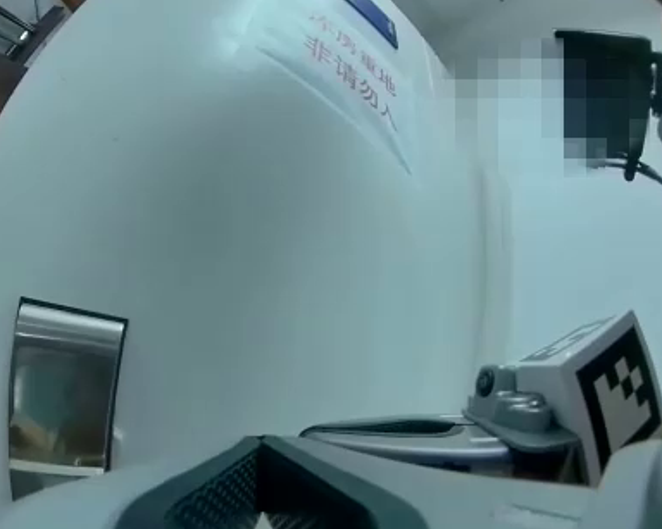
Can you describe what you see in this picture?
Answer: A gripper is in front of a large pale surface that has a sign with red Chinese characters near the top and a shiny metallic panel at the lower left.
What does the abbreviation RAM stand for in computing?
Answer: Random access memory
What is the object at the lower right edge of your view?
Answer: It's a white block with a black-and-white square marker pattern on it.
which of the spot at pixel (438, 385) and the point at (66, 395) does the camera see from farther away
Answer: the spot at pixel (438, 385)
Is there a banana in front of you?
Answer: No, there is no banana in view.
